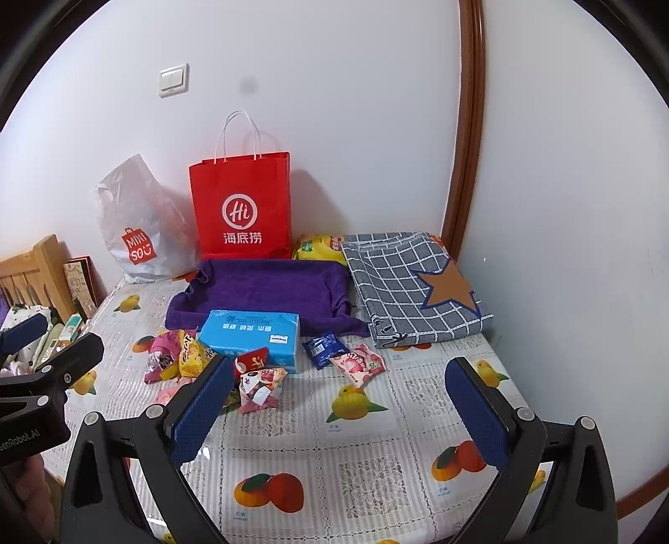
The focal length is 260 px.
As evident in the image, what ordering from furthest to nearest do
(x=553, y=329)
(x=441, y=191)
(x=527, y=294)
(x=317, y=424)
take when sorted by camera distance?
(x=441, y=191), (x=527, y=294), (x=553, y=329), (x=317, y=424)

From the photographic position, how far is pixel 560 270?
365 mm

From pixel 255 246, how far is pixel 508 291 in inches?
24.27

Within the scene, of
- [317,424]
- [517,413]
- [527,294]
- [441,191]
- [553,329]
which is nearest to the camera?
[517,413]

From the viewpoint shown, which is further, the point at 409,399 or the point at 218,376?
the point at 409,399

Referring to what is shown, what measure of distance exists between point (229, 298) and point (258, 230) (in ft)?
0.549

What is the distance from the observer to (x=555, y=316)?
1.244 feet

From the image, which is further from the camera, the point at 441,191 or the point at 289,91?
the point at 441,191

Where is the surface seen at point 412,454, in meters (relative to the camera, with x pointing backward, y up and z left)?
(-0.272, -0.219, -0.095)

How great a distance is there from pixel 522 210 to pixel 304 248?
530mm

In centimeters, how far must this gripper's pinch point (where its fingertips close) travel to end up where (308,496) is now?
23.0

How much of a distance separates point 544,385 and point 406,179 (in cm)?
62.4

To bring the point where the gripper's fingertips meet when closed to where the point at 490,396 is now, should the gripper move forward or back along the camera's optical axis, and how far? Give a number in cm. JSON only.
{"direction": "back", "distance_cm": 5.5}

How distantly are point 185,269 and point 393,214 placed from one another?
1.924 ft

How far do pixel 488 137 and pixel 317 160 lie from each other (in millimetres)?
461

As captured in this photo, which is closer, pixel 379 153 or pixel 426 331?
pixel 426 331

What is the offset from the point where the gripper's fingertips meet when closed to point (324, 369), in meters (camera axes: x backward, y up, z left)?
(-0.261, -0.096, 0.026)

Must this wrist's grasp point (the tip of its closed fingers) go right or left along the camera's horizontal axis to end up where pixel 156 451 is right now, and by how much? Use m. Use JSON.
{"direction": "left", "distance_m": 0.051}

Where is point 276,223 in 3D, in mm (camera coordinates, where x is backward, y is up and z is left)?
(-551, 136, 141)

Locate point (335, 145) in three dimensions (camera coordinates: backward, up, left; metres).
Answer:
(-0.586, 0.352, 0.011)

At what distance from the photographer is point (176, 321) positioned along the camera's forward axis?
414 millimetres

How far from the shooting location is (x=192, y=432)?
6.6cm

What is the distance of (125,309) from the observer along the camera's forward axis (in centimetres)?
44.6

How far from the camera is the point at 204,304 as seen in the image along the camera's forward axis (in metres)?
0.489

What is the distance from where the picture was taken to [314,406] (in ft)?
1.092

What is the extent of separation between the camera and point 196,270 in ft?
1.962

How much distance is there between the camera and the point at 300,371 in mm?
383
